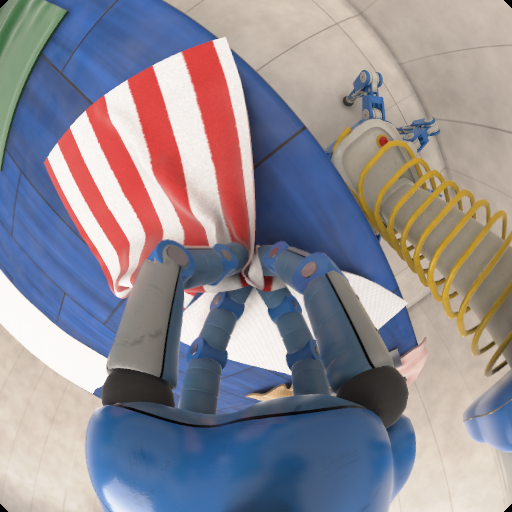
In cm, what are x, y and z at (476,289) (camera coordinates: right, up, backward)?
(38.0, -5.8, -22.7)

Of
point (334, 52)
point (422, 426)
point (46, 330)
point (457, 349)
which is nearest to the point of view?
point (46, 330)

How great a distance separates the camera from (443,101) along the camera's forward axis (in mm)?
478

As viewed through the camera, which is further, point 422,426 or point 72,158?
point 422,426

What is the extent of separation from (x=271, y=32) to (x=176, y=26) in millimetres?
836

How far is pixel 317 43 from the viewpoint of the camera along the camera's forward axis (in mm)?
536

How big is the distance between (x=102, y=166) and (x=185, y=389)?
18.9 centimetres

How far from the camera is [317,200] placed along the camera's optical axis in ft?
0.566

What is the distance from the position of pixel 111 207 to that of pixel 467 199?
1.434 meters

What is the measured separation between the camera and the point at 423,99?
585 mm

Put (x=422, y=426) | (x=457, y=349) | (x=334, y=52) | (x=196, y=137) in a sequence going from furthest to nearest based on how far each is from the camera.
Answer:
1. (x=457, y=349)
2. (x=422, y=426)
3. (x=334, y=52)
4. (x=196, y=137)

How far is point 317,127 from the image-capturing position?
0.747 meters

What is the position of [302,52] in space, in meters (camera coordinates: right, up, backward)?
(0.185, 0.809, -0.566)

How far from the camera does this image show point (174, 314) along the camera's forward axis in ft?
0.191

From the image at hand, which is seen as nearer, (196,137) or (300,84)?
(196,137)

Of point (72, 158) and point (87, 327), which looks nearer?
point (72, 158)

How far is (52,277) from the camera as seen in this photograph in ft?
0.716

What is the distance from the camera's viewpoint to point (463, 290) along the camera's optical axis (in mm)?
289

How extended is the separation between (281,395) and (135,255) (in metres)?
0.366

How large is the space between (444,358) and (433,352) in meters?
0.099

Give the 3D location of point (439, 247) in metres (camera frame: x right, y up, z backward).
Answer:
(0.370, 0.017, -0.322)

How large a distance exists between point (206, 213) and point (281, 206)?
0.215 feet

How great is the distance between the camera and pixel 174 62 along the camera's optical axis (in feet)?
0.350
